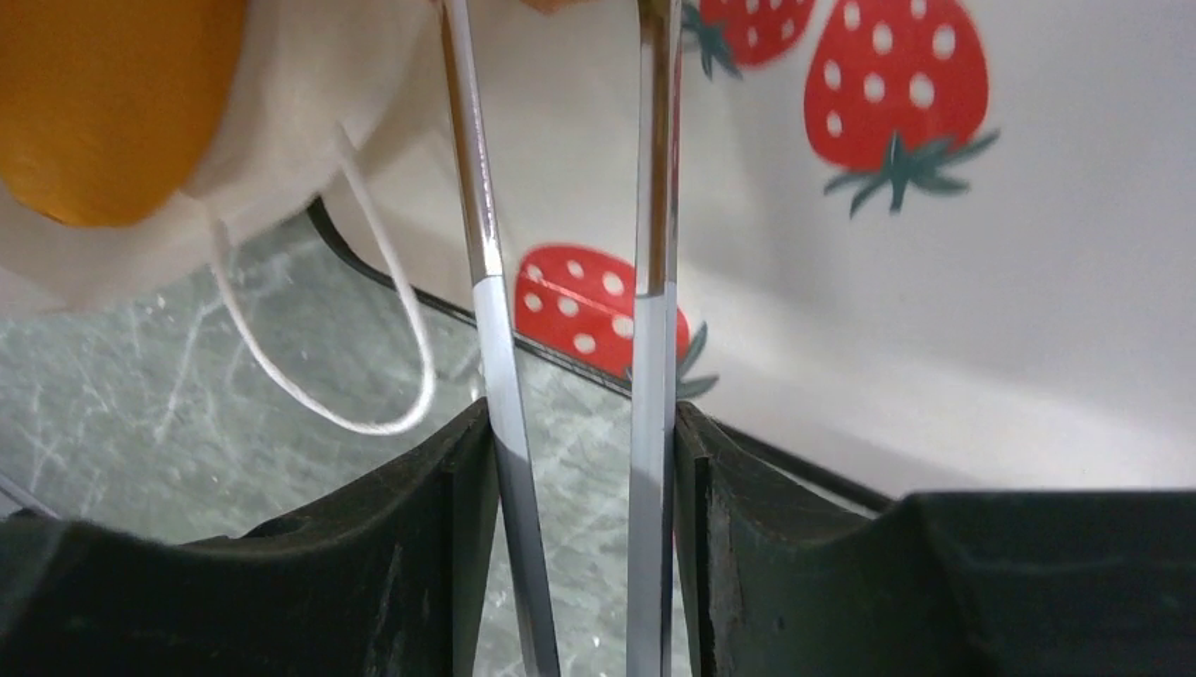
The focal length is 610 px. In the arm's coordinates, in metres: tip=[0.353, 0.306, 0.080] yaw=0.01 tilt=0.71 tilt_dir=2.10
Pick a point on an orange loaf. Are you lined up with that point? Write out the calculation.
Orange loaf: pixel (117, 66)
Spot straight below the gripper: (673, 340)
Offset right in the picture ≈ -0.166 m
Offset up in the picture ≈ 0.090 m
Picture right, in the arm's axes = (cos(yaw), sin(yaw)) = (cos(0.01), sin(0.01)) = (1.000, 0.010)
Picture up, in the arm's axes = (-sin(yaw), cos(yaw)) = (-0.010, 1.000)
Move = offset right × picture right + offset up × picture up = -0.166 × (1.000, 0.010) + 0.090 × (-0.010, 1.000) = (-0.167, 0.088) m
New position = tip + move = (0.353, 0.306) + (-0.167, 0.088) = (0.186, 0.394) m
Distance to move = √((-0.167)² + 0.088²) = 0.189 m
Lined up (within 0.02 m)? 0.189 ≥ 0.02, so no
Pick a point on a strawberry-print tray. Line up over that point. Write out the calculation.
Strawberry-print tray: pixel (935, 302)
Spot straight below the gripper: (673, 340)
Offset right in the picture ≈ 0.078 m
Offset up in the picture ≈ 0.020 m
Picture right, in the arm's axes = (cos(yaw), sin(yaw)) = (cos(0.01), sin(0.01)) = (1.000, 0.010)
Picture up, in the arm's axes = (-sin(yaw), cos(yaw)) = (-0.010, 1.000)
Move = offset right × picture right + offset up × picture up = 0.078 × (1.000, 0.010) + 0.020 × (-0.010, 1.000) = (0.078, 0.021) m
New position = tip + move = (0.353, 0.306) + (0.078, 0.021) = (0.431, 0.327) m
Distance to move = √(0.078² + 0.021²) = 0.081 m
Lined up already (within 0.02 m)? 0.081 ≥ 0.02, so no
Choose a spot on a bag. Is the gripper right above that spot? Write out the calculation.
Bag: pixel (326, 50)
Spot straight below the gripper: (673, 340)
Offset right in the picture ≈ -0.130 m
Offset up in the picture ≈ 0.100 m
Picture right, in the arm's axes = (cos(yaw), sin(yaw)) = (cos(0.01), sin(0.01)) = (1.000, 0.010)
Picture up, in the arm's axes = (-sin(yaw), cos(yaw)) = (-0.010, 1.000)
Move = offset right × picture right + offset up × picture up = -0.130 × (1.000, 0.010) + 0.100 × (-0.010, 1.000) = (-0.131, 0.099) m
New position = tip + move = (0.353, 0.306) + (-0.131, 0.099) = (0.222, 0.405) m
Distance to move = √((-0.131)² + 0.099²) = 0.164 m
Lined up (within 0.02 m)? 0.164 ≥ 0.02, so no
